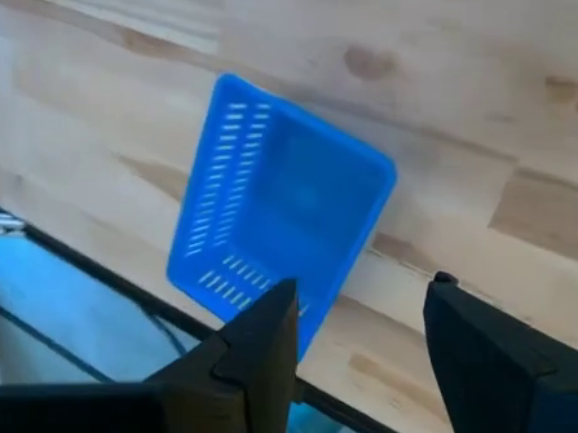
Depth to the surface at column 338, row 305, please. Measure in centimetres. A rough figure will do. 31 cm
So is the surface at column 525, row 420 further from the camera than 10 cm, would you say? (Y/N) N
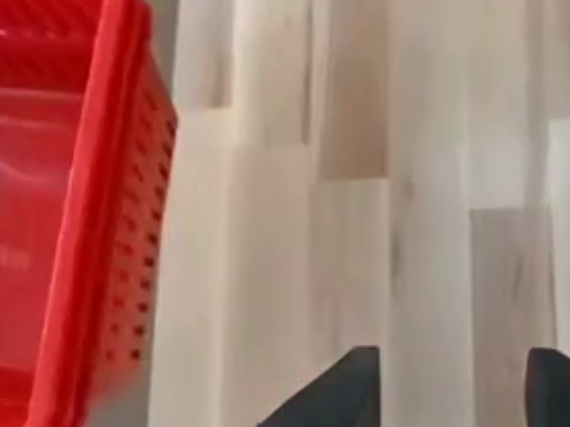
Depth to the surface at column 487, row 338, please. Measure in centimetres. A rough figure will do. 34 cm
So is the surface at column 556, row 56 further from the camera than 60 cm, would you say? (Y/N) N
